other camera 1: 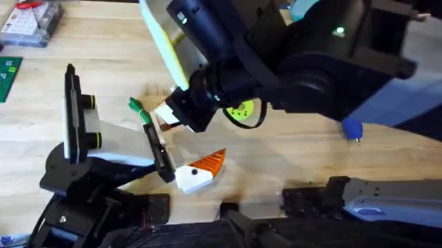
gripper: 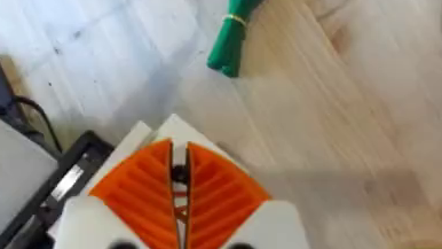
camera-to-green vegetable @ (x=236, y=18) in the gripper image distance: 0.379 meters
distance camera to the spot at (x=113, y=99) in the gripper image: 0.400 meters
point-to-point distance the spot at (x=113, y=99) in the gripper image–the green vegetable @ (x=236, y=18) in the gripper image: 0.137 meters
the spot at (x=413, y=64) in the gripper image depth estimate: 0.378 meters
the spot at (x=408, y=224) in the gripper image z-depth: 0.364 meters
